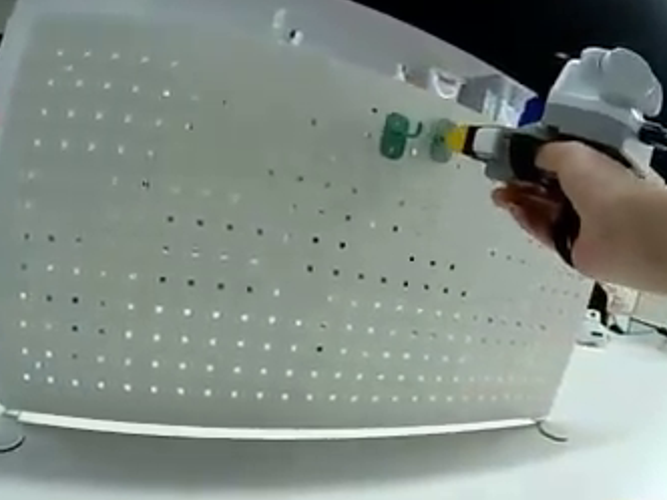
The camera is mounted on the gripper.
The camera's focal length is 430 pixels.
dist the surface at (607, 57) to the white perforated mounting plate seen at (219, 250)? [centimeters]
About 32.9 cm.
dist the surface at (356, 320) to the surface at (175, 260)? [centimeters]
About 18.1 cm.
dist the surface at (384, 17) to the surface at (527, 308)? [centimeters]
About 300.7 cm.
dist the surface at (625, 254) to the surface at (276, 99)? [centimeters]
About 28.7 cm.
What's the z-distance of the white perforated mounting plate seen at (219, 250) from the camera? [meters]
About 0.355 m.
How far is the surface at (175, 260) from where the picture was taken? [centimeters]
About 34.2 cm.
